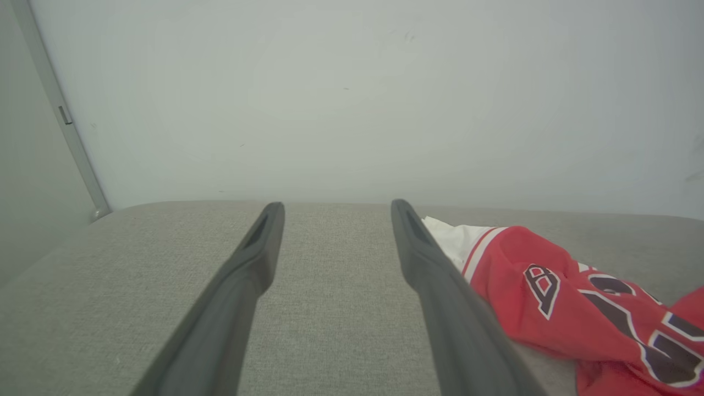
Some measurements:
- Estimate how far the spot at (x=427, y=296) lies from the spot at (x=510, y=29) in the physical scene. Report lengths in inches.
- 22.1 inches.
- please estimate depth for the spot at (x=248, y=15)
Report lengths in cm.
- 44.9 centimetres.
